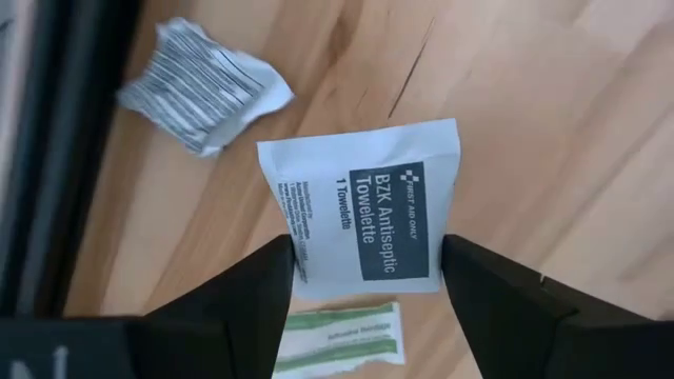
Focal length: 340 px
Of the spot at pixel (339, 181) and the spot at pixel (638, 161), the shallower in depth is the spot at pixel (339, 181).
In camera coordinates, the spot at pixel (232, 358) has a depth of 6.0 centimetres.
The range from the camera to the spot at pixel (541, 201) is 12.9 centimetres.
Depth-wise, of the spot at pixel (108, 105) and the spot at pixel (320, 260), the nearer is the spot at pixel (320, 260).
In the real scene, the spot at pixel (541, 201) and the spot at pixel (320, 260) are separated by 8.9 centimetres, point to point.
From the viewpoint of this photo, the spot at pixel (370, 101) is 12.0 centimetres away.
